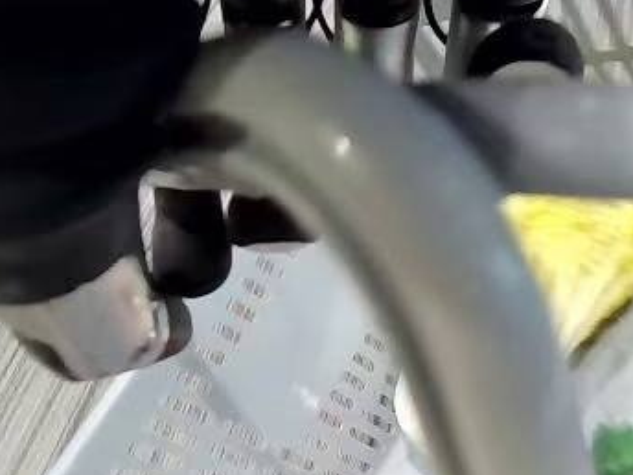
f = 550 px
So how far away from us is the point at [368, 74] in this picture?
around 2.5in
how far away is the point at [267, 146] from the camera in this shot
around 2.5in
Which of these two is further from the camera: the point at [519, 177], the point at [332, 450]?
the point at [332, 450]
